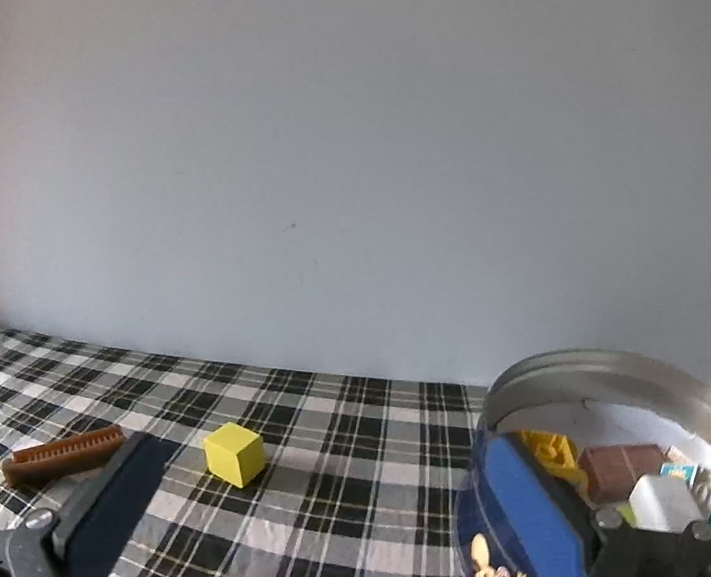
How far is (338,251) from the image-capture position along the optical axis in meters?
0.335

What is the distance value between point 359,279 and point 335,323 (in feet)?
0.152

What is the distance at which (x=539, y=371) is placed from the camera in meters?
0.257

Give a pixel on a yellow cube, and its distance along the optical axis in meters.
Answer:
(235,453), 0.204 meters

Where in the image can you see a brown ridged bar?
(63, 453)

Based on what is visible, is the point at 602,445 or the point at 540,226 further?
the point at 540,226

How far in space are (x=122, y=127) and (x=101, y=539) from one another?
0.386 meters

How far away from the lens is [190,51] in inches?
11.65

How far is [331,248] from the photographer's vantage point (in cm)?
33.5

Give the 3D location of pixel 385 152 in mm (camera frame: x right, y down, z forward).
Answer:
(26, -112, 309)

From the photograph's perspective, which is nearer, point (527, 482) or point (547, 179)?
point (527, 482)

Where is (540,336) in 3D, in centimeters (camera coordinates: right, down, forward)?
(17.4, 4.1, 33.6)

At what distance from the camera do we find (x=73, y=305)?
0.377 meters

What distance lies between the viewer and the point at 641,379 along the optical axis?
26.0 cm

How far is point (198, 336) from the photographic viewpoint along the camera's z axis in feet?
1.205

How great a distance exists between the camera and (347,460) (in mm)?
246

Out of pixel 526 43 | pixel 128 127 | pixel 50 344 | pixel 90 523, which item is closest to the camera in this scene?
pixel 90 523

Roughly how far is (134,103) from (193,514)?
366 millimetres

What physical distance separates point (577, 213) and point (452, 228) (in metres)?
0.117
